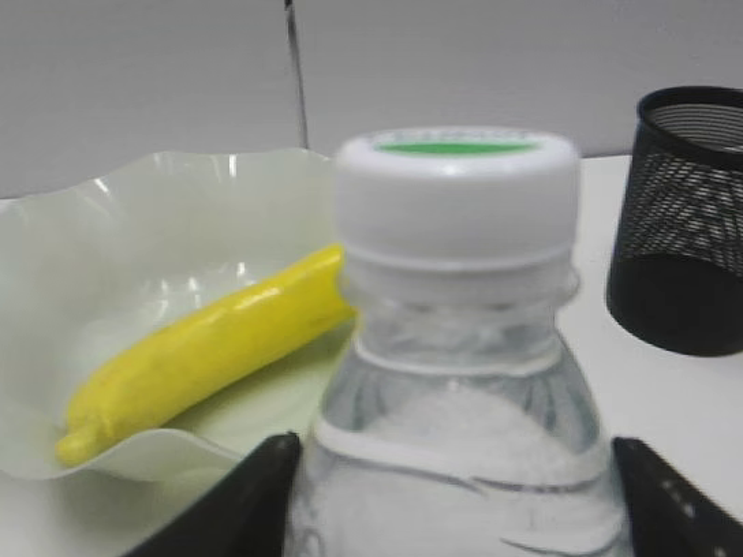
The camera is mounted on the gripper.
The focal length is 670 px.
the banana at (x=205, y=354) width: 3.2 centimeters
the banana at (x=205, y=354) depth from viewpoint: 26.2 centimeters
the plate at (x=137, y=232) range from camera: 33.6 centimeters
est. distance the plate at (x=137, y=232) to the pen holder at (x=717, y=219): 27.2 centimeters
